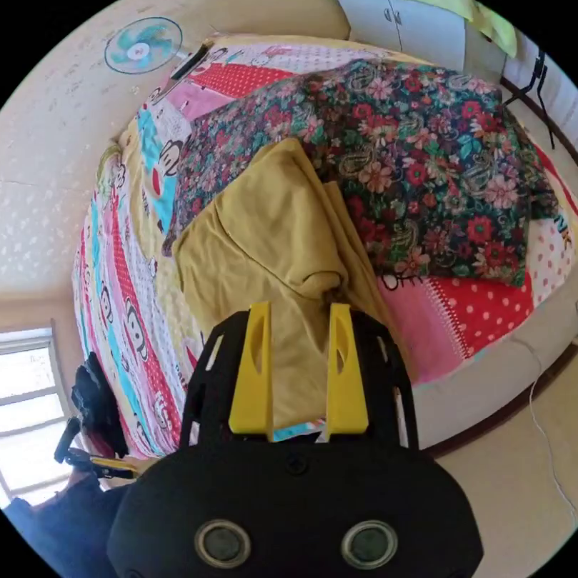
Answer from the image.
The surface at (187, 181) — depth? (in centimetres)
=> 28.6 cm or so.
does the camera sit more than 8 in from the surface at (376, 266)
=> No.
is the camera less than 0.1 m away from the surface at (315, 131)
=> No.
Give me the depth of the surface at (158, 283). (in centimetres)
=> Roughly 35.0 cm from the viewpoint.
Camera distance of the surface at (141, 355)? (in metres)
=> Roughly 0.408 m from the viewpoint.
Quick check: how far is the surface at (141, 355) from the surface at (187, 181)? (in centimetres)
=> Just about 41.7 cm.
